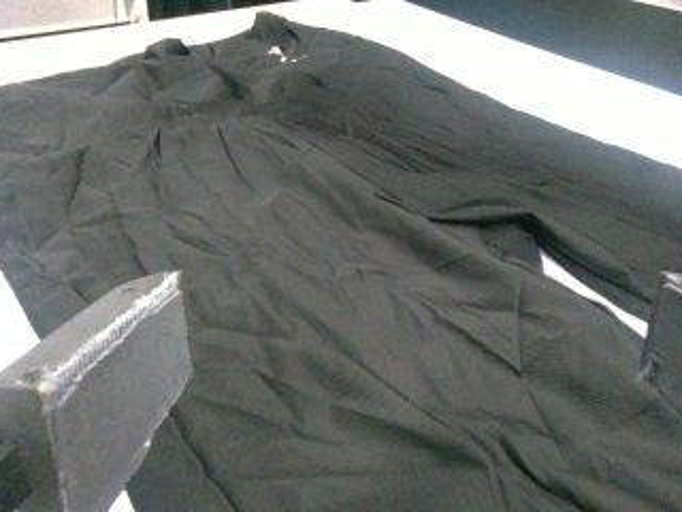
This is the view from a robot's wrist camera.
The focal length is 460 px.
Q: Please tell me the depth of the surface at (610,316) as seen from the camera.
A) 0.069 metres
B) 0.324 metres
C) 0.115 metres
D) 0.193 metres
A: D)
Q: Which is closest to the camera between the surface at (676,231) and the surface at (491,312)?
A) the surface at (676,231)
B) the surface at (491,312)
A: B)
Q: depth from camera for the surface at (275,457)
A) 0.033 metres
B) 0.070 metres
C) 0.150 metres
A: C)
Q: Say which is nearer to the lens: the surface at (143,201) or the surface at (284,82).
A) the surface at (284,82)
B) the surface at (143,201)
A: B)
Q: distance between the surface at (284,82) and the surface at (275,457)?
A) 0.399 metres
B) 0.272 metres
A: B)
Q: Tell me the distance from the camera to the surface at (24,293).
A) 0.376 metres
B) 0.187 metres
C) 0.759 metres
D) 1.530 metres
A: B)
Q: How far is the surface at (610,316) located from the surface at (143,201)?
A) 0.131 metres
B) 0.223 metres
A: B)
